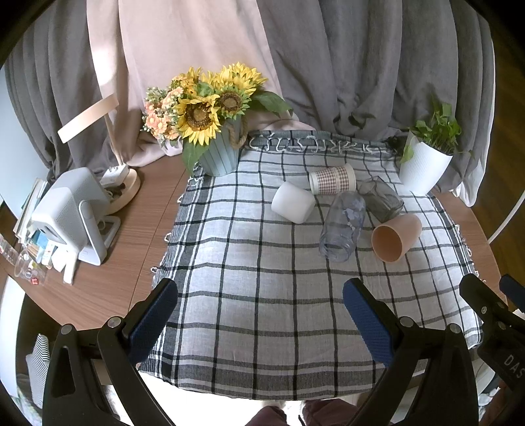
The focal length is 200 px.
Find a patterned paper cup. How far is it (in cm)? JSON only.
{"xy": [332, 179], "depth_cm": 40.5}
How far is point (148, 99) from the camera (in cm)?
28.9
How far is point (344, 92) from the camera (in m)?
0.434
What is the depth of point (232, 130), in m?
0.404
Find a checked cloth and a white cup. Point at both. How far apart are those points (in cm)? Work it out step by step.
Checked cloth: at (261, 324), depth ≈ 27.8 cm
White cup: at (292, 203), depth ≈ 36.4 cm
Difference in the image plane ≈ 19.7 cm
Depth difference = 36.4 - 27.8 = 8.6 cm
Straight-line distance = √(difference in the image plane² + depth difference²) = √(19.7² + 8.6²) = 21.5 cm
